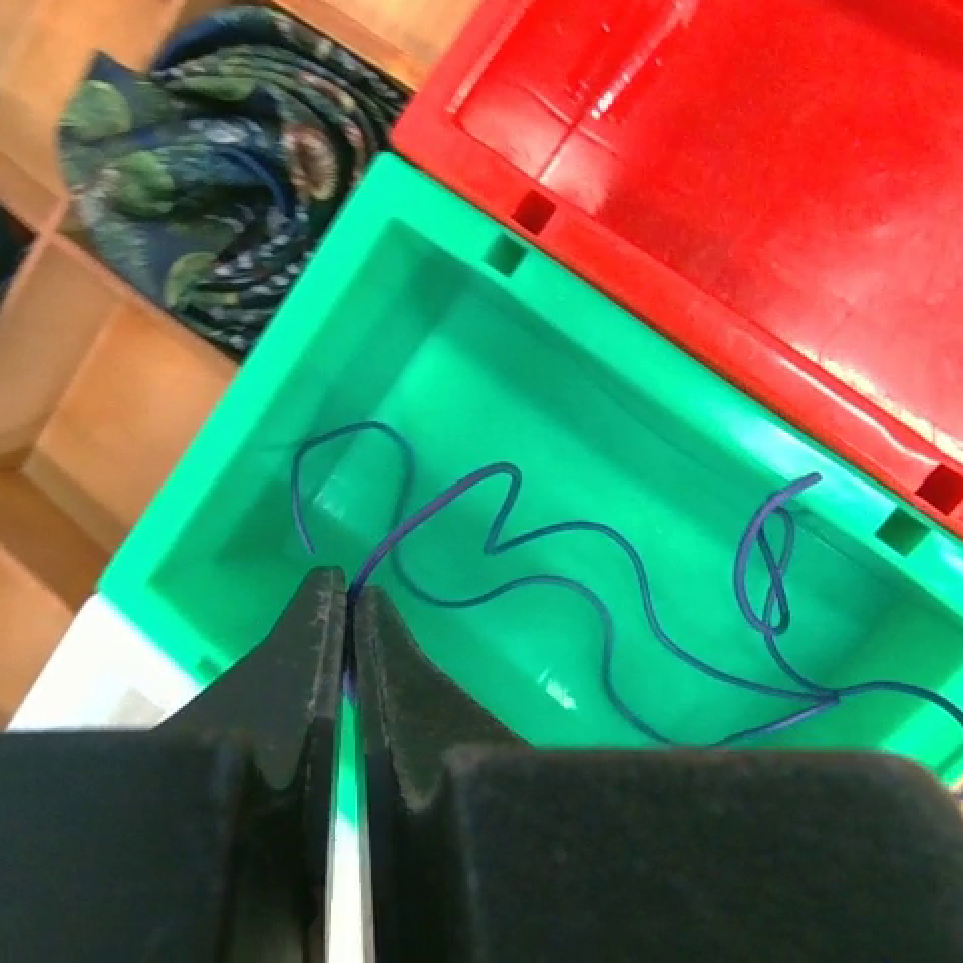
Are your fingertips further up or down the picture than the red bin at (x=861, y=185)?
In the picture, the fingertips appear further down.

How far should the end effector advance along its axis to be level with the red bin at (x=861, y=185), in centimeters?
Looks like 12.0 cm.

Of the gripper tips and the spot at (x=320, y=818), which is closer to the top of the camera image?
The gripper tips are nearer the top of the camera image than the spot at (x=320, y=818).

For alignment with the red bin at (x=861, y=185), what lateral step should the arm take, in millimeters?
Should be 127 mm right.

